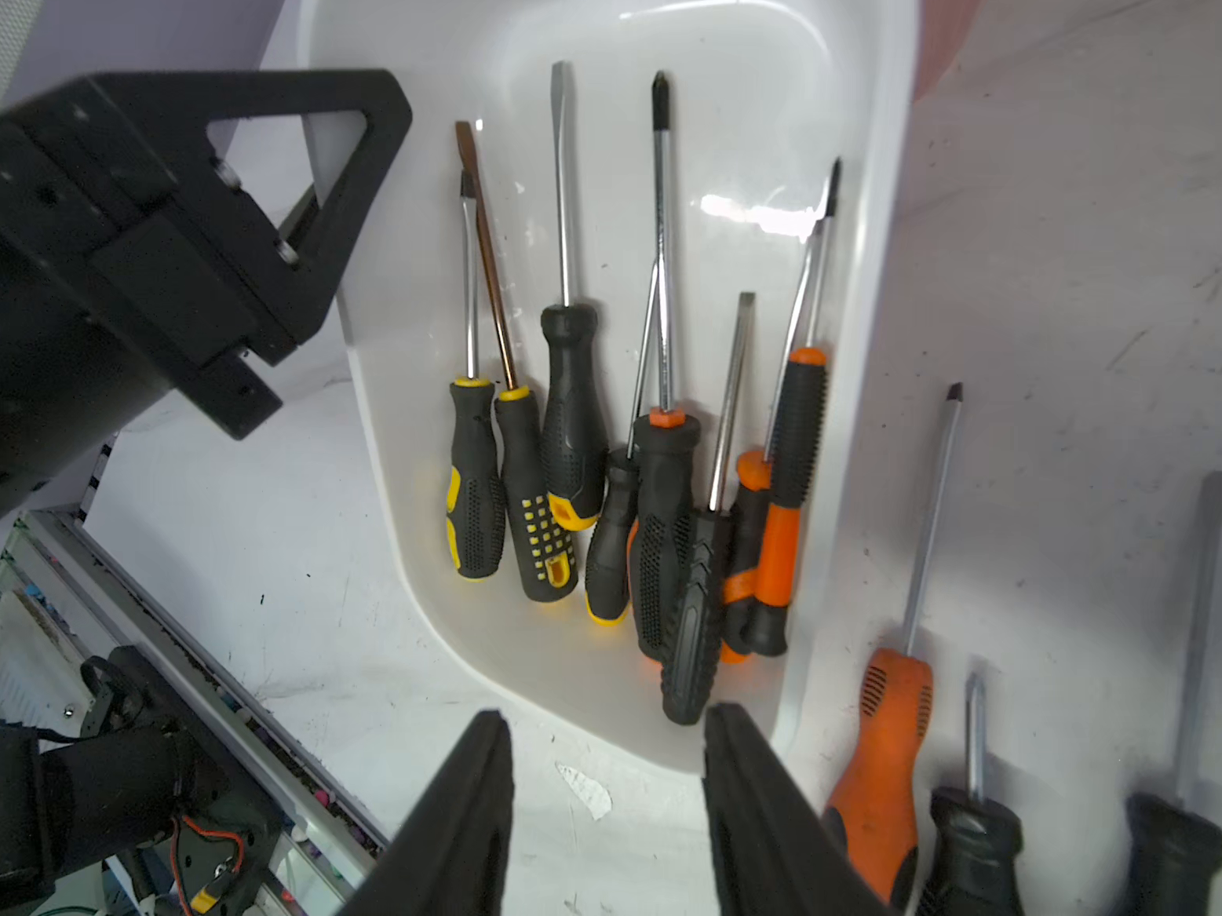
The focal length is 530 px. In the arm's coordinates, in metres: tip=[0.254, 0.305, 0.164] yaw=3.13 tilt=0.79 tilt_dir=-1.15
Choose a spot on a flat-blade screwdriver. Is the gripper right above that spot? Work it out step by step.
Flat-blade screwdriver: pixel (693, 623)
Spot straight below the gripper: (723, 657)
Gap right in the picture ~ -0.008 m
Gap up in the picture ~ 0.012 m
Picture right, in the arm's axes = (cos(yaw), sin(yaw)) = (cos(3.13), sin(3.13)) = (-1.000, 0.012)
Picture up, in the arm's axes = (-sin(yaw), cos(yaw)) = (-0.012, -1.000)
Move = gap right * picture right + gap up * picture up = -0.008 * (-1.000, 0.012) + 0.012 * (-0.012, -1.000) = (0.008, -0.012) m
New position = tip + move = (0.254, 0.305) + (0.008, -0.012) = (0.262, 0.293) m
Length of the move = sqrt(0.008**2 + (-0.012)**2) = 0.014 m
Lined up (within 0.02 m)? 0.014 < 0.02, so yes
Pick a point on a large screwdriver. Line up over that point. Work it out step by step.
Large screwdriver: pixel (1180, 845)
Spot straight below the gripper: (723, 657)
Gap right in the picture ~ 0.126 m
Gap up in the picture ~ -0.045 m
Picture right, in the arm's axes = (cos(yaw), sin(yaw)) = (cos(3.13), sin(3.13)) = (-1.000, 0.012)
Picture up, in the arm's axes = (-sin(yaw), cos(yaw)) = (-0.012, -1.000)
Move = gap right * picture right + gap up * picture up = 0.126 * (-1.000, 0.012) + (-0.045) * (-0.012, -1.000) = (-0.125, 0.047) m
New position = tip + move = (0.254, 0.305) + (-0.125, 0.047) = (0.129, 0.352) m
Length of the move = sqrt((-0.125)**2 + 0.047**2) = 0.134 m
Lined up before the move (within 0.02 m)? 0.134 >= 0.02, so no
